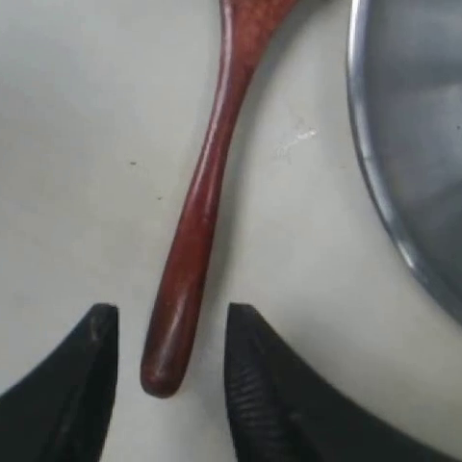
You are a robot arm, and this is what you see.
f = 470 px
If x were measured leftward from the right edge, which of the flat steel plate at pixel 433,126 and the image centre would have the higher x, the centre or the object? The centre.
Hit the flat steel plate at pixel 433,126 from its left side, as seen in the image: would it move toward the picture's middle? No.
